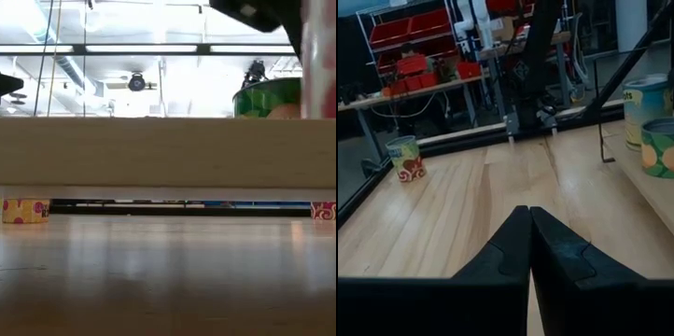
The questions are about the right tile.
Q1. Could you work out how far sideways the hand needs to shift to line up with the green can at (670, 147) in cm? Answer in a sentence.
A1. Measured sideways from the fingers, the position of the green can at (670, 147) is 18.0 cm to the right.

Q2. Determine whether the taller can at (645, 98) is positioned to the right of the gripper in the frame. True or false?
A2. True

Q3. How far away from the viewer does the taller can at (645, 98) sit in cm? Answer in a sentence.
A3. The camera depth at the taller can at (645, 98) is 41.8 cm.

